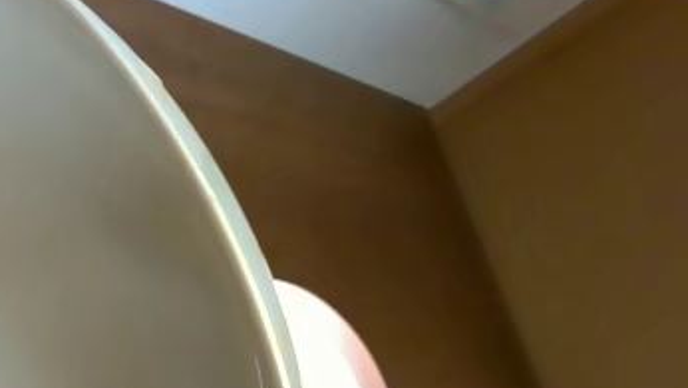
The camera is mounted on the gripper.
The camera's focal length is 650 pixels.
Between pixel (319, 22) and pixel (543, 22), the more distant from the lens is pixel (543, 22).
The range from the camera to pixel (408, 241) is 65 centimetres.
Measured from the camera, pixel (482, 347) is 65 centimetres away.
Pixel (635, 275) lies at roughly 65 centimetres from the camera.
